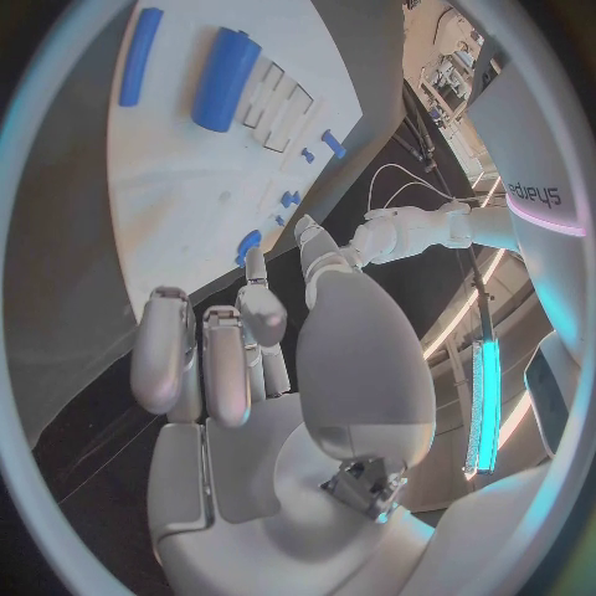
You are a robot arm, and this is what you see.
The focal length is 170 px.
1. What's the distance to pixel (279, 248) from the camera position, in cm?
61.6 cm
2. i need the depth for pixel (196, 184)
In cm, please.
14.9 cm
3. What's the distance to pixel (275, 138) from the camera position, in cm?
15.8 cm
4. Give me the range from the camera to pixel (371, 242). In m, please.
0.335 m
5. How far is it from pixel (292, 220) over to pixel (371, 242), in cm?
23.6 cm
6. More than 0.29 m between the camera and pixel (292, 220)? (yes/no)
Yes
